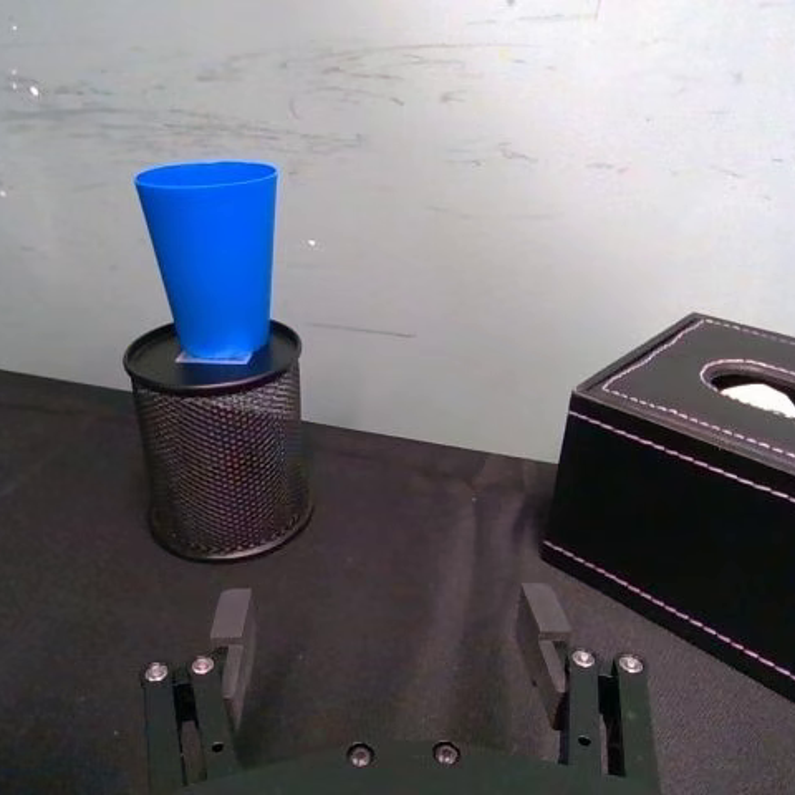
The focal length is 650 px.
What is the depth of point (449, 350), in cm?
66.9
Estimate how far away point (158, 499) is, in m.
0.32
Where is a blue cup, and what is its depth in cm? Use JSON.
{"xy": [209, 252], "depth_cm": 27.8}
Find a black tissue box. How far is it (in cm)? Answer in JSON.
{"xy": [721, 497], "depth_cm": 24.3}
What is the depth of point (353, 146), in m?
0.60
